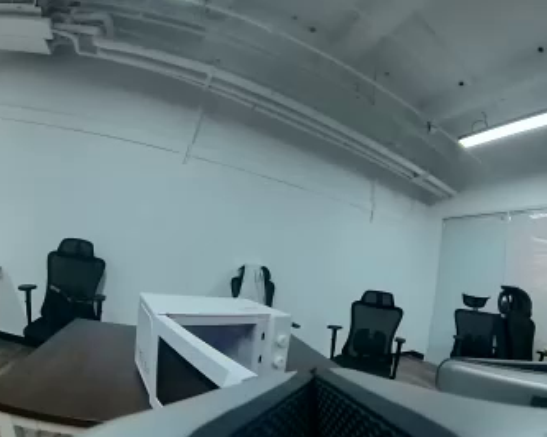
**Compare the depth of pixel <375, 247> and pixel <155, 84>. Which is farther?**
I think pixel <375, 247>.

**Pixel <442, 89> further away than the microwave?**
Yes.

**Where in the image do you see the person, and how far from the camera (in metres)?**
There isn't a person in this view.

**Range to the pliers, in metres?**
The camera can't see the pliers from here.

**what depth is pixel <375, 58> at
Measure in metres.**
2.63 m or so.

